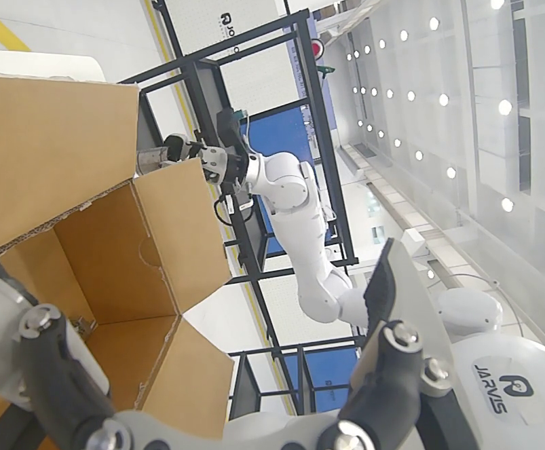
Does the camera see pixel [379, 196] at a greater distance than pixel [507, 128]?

Yes.

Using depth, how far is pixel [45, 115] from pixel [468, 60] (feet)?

18.8 ft.

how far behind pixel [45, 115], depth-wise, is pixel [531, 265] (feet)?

14.6 ft.

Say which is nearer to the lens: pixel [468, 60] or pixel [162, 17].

Pixel [162, 17].

